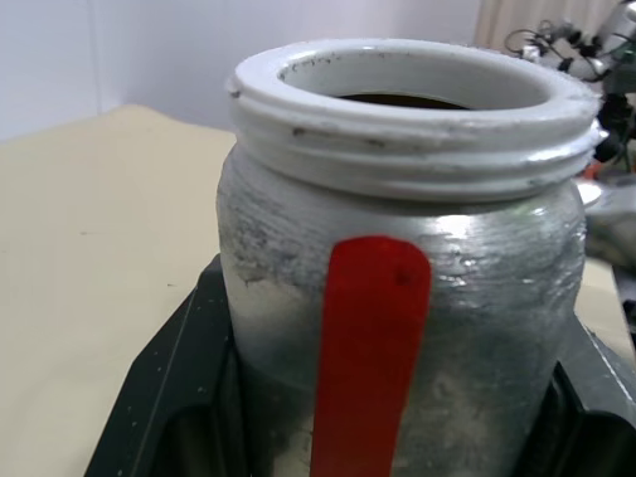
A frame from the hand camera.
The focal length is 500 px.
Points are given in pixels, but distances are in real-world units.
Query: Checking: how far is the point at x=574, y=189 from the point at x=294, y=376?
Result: 41 millimeters
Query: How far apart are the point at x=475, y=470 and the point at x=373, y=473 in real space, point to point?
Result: 13 millimeters
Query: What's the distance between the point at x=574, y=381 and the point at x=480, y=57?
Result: 44 millimeters
